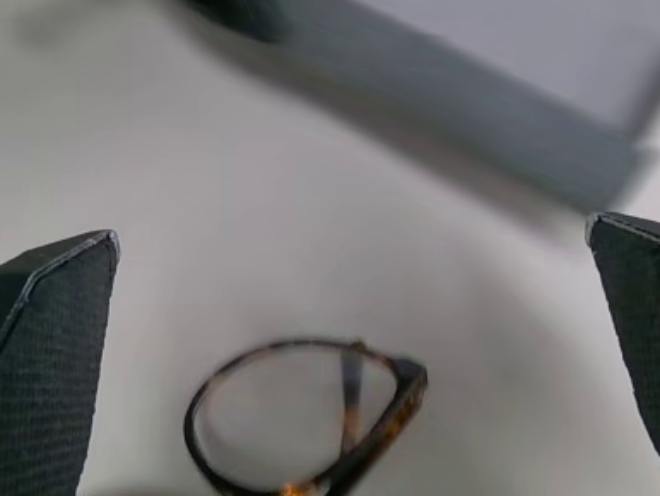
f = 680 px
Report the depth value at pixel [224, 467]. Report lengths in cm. approximately 16.5 centimeters
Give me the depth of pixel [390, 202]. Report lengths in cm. approximately 22.3 centimeters
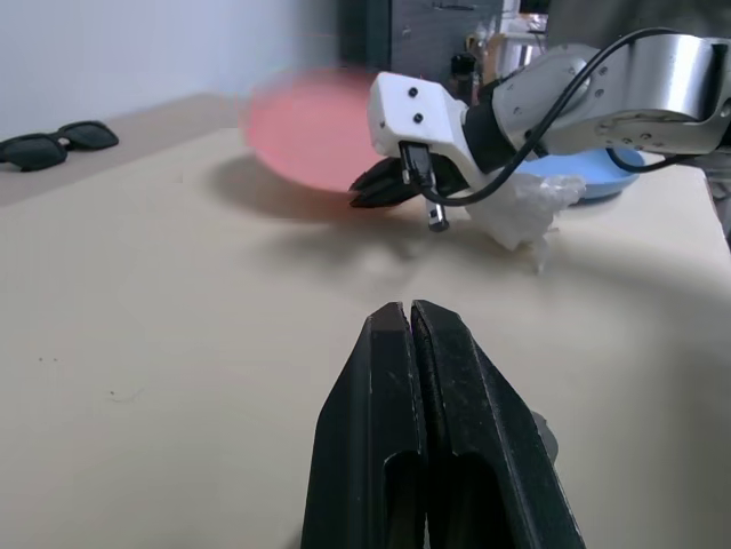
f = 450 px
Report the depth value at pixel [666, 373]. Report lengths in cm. approximately 24.1 centimeters
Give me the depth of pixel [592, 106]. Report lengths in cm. approximately 26.4 centimeters
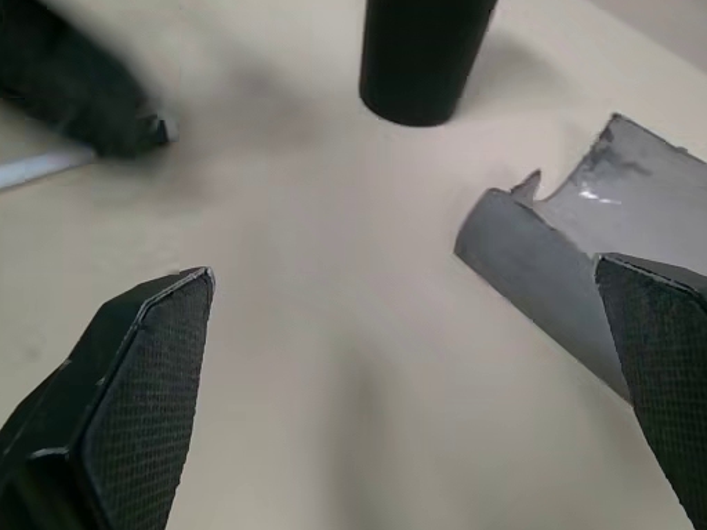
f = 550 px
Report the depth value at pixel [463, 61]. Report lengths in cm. approximately 27.7 centimeters
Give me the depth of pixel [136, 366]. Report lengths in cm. approximately 6.8 centimeters
